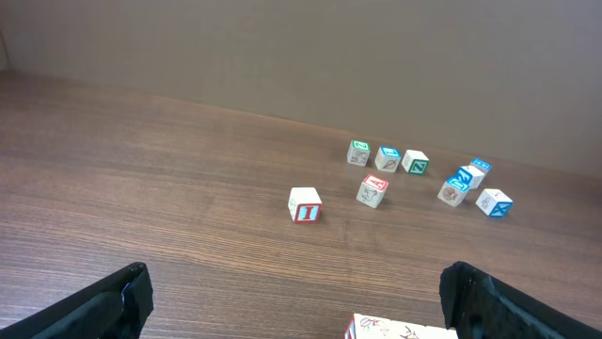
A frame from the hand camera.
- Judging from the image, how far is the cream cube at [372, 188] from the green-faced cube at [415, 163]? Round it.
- roughly 15cm
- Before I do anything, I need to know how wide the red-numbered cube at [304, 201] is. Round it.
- roughly 4cm
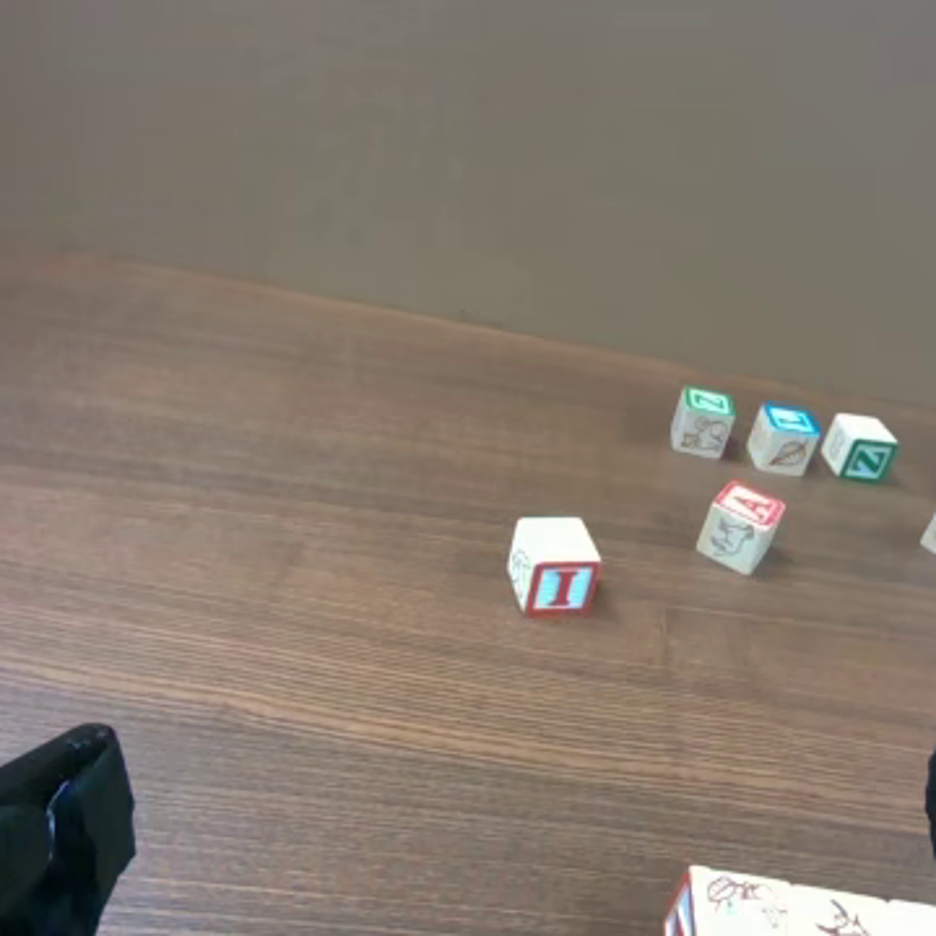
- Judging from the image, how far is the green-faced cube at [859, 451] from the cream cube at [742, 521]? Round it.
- roughly 15cm
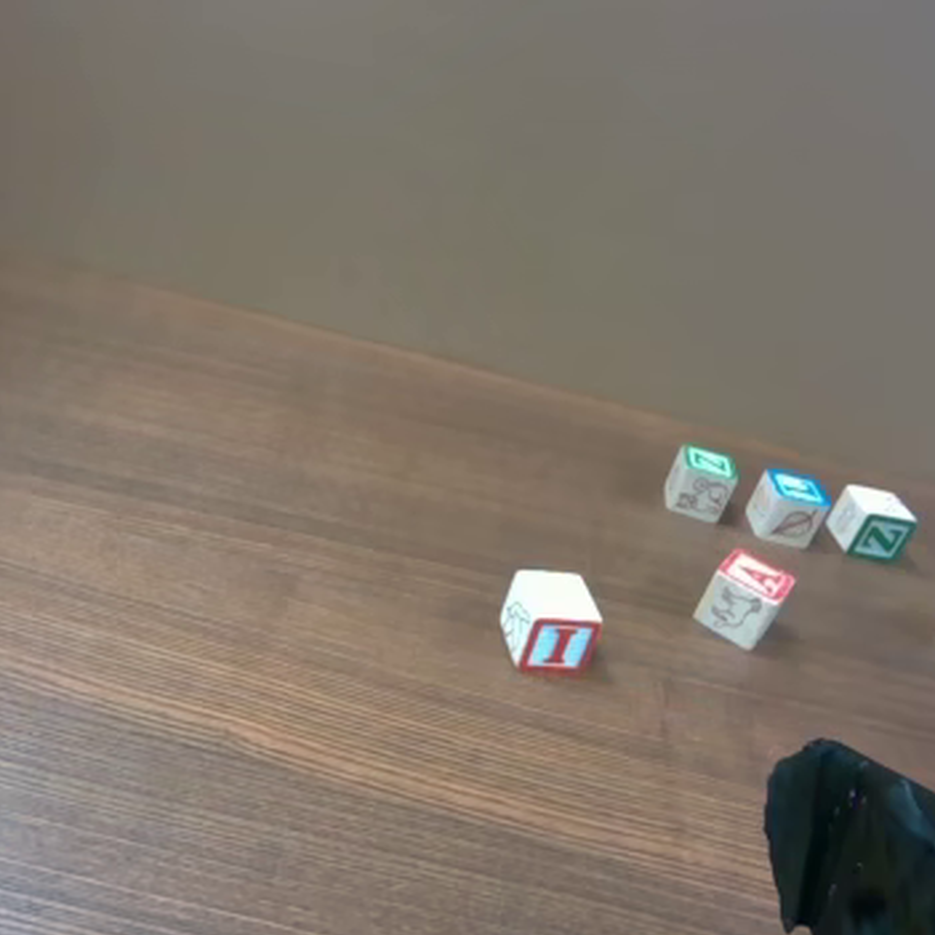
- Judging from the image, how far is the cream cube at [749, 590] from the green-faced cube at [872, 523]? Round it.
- roughly 15cm
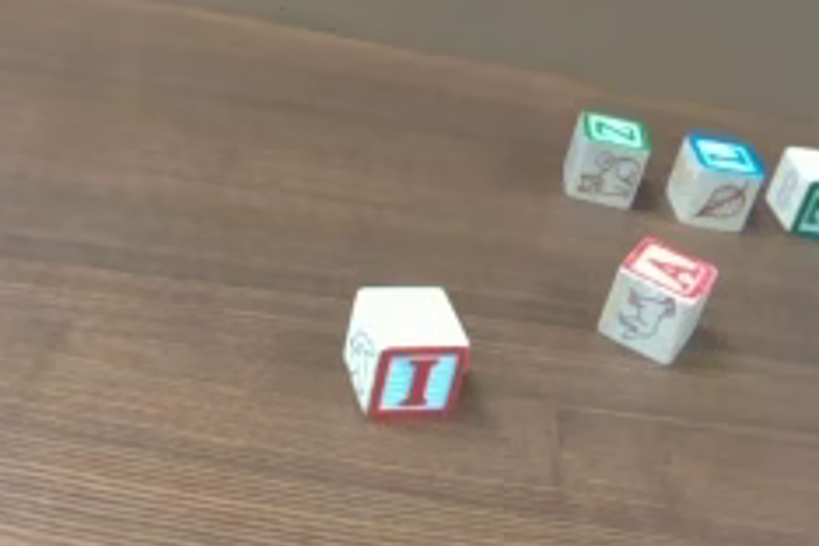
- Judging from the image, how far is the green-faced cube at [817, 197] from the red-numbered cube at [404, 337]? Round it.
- roughly 25cm
